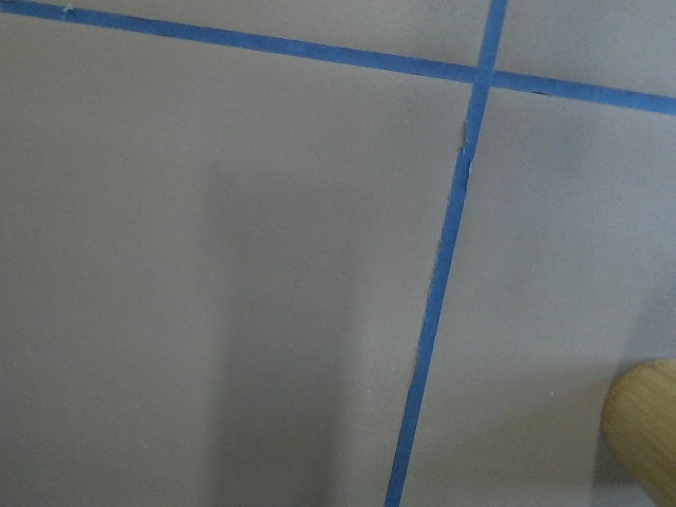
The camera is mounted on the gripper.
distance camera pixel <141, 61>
about 33.2 cm
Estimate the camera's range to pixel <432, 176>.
about 31.4 cm
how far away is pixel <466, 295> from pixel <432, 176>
about 8.0 cm
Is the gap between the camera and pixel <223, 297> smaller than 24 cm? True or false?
false
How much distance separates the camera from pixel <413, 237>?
about 31.8 cm
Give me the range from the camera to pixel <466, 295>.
about 31.7 cm
